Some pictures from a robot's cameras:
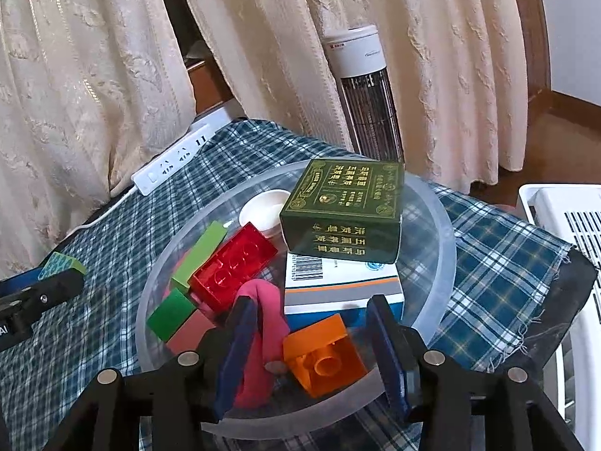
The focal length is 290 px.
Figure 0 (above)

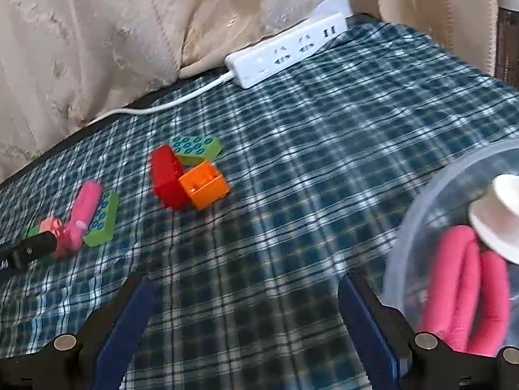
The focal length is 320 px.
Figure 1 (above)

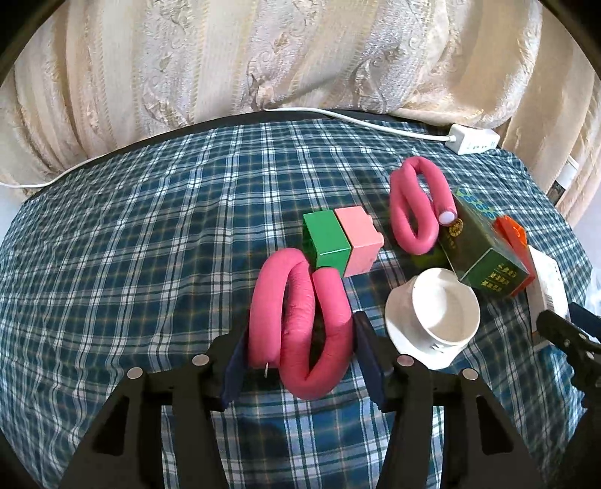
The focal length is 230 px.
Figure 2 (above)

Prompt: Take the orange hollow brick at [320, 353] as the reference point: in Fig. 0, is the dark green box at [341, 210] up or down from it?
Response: up

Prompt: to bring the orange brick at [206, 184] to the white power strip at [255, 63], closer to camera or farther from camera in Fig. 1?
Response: farther

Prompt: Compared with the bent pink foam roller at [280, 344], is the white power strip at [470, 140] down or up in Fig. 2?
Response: up

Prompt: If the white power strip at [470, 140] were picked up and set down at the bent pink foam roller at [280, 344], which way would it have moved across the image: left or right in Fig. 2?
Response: left

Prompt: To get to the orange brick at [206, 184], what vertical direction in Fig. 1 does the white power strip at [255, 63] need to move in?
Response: down

